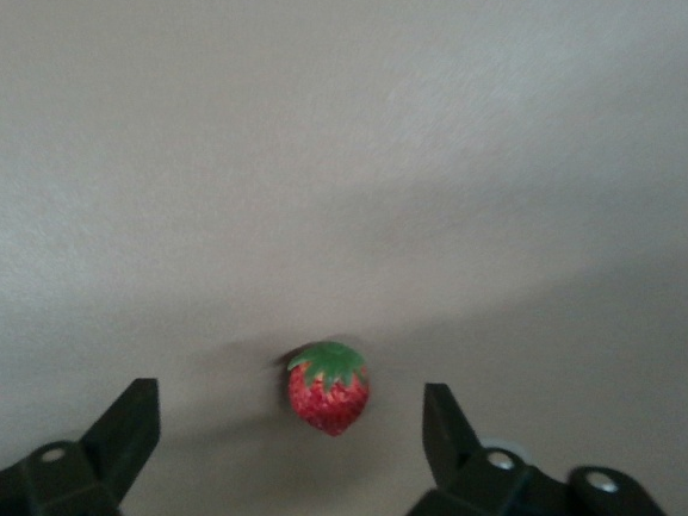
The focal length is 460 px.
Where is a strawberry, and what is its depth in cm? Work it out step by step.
Location: (329, 387)
Opposite edges: (291, 360), (362, 407)
Apparent size = sqrt((362 - 291)**2 + (407 - 360)**2) = 85 px
Physical size ~ 3.1 cm
Depth = focal length * physical size / apparent size = 460 * 3.1 / 85 = 16.8 cm
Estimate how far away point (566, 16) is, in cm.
19.7
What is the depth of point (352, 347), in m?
0.192
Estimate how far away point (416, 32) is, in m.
0.192
